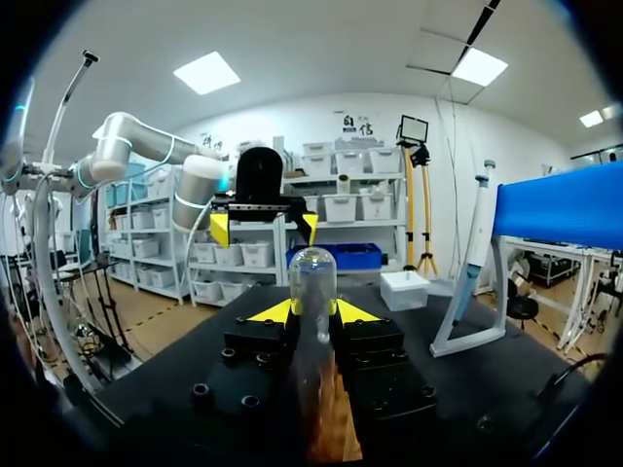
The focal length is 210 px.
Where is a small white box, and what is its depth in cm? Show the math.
Location: (341, 206)
Edges: (325, 208), (355, 208)
Size in the image = 355 - 325 = 30 px
Real size ≈ 25.5 cm
Distance = focal length · real size / size in the image = 210 · 25.5 / 30 = 178.5 cm
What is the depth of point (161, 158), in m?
0.51
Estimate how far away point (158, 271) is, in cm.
223.5
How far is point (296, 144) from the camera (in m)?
2.36
